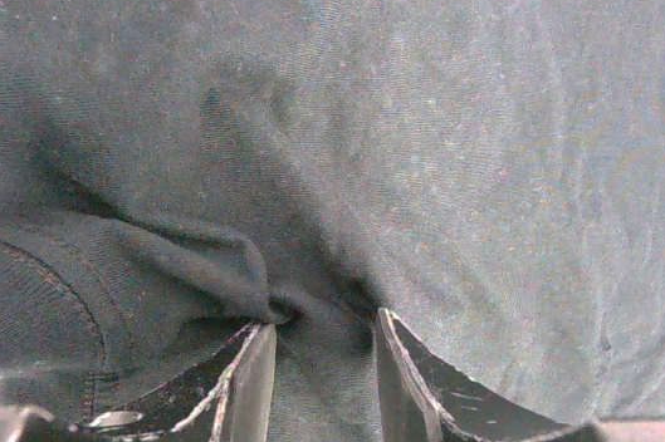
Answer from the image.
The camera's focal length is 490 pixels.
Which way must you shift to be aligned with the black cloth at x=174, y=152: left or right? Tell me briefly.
From what I can see, left.

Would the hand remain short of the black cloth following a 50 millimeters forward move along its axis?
No.

